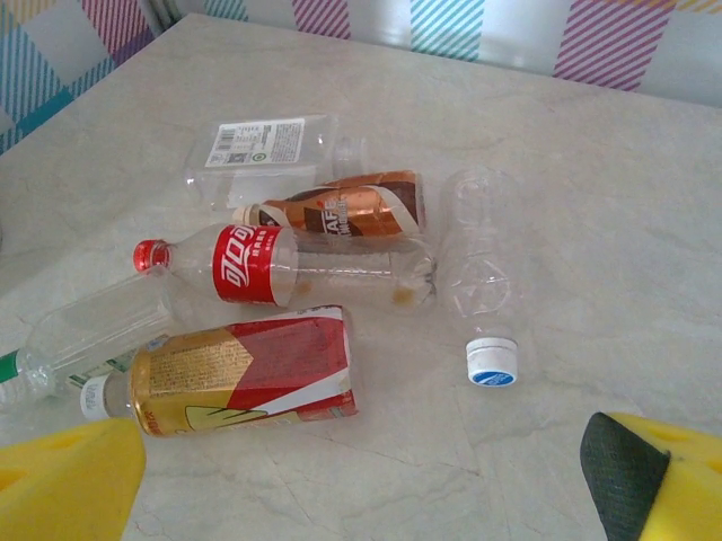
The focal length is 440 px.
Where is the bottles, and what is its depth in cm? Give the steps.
Position in the image: (243, 378)
Edges: (209, 330), (221, 427)
Apparent span = sqrt((221 - 209)^2 + (427 - 330)^2) = 98 px
Actual span ≈ 6.1 cm
Distance from the camera = focal length * actual span / apparent span = 440 * 6.1 / 98 = 27.4 cm
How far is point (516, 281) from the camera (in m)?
0.288
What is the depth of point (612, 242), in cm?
35.9
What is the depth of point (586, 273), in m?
0.346
